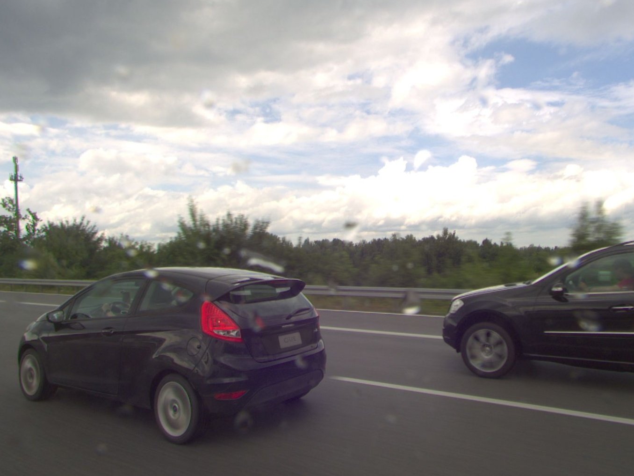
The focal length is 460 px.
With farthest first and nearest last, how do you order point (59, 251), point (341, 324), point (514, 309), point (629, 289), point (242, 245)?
point (59, 251)
point (242, 245)
point (514, 309)
point (629, 289)
point (341, 324)

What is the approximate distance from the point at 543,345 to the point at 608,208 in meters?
14.1

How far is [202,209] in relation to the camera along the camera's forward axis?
26.3m

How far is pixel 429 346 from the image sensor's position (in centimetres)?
829

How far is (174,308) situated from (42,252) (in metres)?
36.0

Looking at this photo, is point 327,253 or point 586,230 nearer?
point 586,230

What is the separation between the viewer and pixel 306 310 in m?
3.33

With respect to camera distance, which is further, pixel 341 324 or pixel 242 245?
pixel 242 245

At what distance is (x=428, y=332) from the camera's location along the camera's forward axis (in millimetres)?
9923

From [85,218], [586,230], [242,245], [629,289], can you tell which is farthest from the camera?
[85,218]

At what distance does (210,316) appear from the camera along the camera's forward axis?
385cm

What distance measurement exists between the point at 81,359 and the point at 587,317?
5.60 m

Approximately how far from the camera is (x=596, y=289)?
5212 mm

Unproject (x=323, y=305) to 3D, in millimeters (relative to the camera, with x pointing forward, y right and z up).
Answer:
(3459, 49, -489)

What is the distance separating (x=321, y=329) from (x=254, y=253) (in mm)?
24315

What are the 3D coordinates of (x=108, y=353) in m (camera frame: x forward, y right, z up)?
(4.44, -1.95, -1.05)

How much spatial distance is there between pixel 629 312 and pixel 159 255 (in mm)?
30113

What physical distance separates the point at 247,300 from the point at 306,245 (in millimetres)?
25059

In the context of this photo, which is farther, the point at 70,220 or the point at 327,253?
the point at 70,220

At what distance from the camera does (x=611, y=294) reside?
509cm

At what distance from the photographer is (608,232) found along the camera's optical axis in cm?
1622

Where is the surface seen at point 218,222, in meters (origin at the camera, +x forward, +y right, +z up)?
(27.10, -5.67, 0.84)

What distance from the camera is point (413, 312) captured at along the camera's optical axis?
1485 cm
